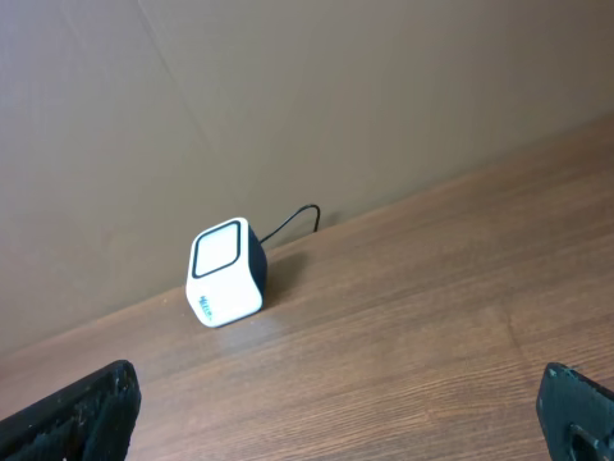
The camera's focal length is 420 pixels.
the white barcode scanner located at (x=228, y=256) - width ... 10.8 centimeters
